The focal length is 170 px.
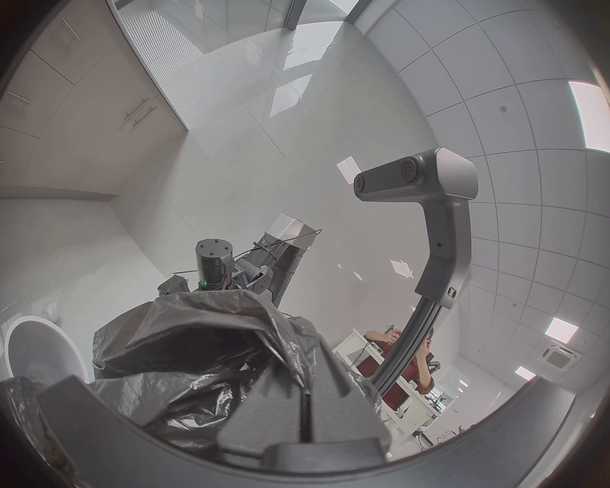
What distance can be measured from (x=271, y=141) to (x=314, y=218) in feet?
2.024

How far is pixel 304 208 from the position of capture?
3.901 ft

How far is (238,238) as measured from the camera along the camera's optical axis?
108.6cm

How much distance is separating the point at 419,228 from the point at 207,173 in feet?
6.507

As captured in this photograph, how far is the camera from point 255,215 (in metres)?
1.096

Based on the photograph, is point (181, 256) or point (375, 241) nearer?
point (181, 256)

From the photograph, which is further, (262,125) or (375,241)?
(375,241)

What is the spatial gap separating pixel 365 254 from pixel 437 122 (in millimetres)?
1771

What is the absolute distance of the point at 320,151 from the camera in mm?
1152

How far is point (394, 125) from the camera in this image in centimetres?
131.0

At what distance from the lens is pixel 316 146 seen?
1.136 meters

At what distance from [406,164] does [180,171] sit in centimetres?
124.9

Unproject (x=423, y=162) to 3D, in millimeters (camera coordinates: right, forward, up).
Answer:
(83, 98, 57)

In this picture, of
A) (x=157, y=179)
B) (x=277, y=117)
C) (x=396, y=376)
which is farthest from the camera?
(x=277, y=117)

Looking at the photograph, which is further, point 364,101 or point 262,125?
point 364,101

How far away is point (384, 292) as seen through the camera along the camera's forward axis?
5.178 feet

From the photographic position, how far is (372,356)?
92.0 centimetres

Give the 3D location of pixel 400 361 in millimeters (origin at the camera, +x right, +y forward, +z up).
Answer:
(136, 189, -166)

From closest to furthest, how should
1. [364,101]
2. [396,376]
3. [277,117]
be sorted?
[396,376], [277,117], [364,101]

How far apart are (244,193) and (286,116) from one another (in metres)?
0.640

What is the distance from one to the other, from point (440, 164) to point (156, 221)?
1.343 meters

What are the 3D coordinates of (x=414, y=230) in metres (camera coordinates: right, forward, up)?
(1.135, 1.567, 0.141)

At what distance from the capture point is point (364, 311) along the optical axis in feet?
5.074
